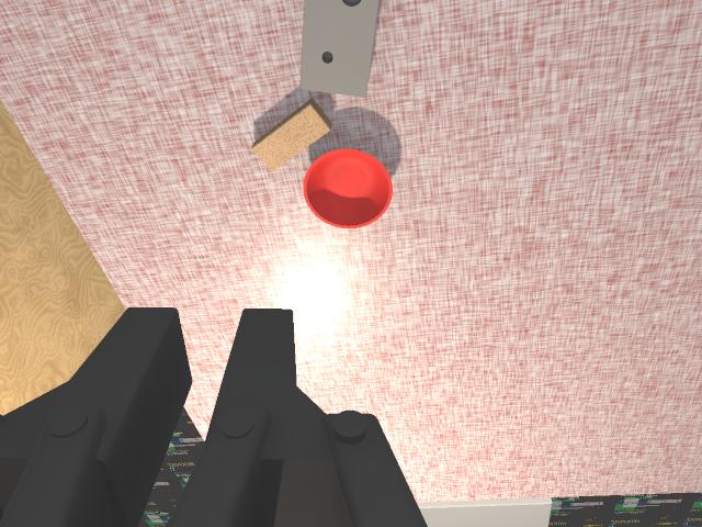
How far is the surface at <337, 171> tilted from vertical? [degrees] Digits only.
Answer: 89
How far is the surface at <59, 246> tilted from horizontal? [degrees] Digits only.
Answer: 90
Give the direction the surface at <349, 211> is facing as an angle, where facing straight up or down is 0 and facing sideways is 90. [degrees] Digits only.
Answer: 47
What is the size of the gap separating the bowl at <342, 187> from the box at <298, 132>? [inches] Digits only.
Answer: 0.5
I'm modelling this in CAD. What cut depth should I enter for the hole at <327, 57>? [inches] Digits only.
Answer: 0.6
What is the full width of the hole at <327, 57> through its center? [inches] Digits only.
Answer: 0.3
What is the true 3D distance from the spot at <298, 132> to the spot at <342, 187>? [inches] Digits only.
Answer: 2.7
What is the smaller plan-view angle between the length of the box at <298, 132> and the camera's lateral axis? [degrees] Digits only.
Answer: 37
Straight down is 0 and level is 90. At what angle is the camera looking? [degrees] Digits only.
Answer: 37
